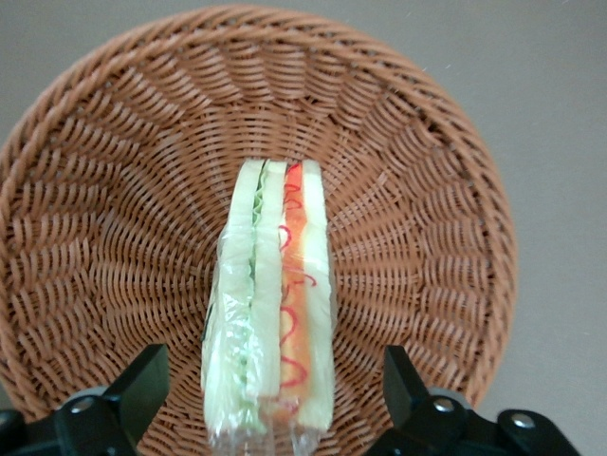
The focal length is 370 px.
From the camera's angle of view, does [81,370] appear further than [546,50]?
No

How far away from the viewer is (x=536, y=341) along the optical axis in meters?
0.27

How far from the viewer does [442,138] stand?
0.20 meters

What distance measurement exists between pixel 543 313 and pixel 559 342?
0.03 meters

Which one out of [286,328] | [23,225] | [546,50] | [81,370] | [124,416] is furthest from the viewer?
[546,50]

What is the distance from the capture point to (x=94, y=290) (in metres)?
0.24

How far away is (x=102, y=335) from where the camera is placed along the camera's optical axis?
0.781ft

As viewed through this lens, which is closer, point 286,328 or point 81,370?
point 286,328

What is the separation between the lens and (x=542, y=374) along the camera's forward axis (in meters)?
0.27

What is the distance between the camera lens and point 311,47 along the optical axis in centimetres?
19.2

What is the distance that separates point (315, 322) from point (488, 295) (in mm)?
119

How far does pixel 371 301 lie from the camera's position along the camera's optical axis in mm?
244

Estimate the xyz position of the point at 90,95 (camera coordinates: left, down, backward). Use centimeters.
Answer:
(11.1, -7.1, -18.9)

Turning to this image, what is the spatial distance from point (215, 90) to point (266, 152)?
0.05 meters

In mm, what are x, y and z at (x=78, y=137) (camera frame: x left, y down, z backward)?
(124, -52, -198)

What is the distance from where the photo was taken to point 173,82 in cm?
20.5

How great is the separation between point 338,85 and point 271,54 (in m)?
0.04

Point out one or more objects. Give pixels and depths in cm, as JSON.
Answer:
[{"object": "basket", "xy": [105, 190], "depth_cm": 23.0}]
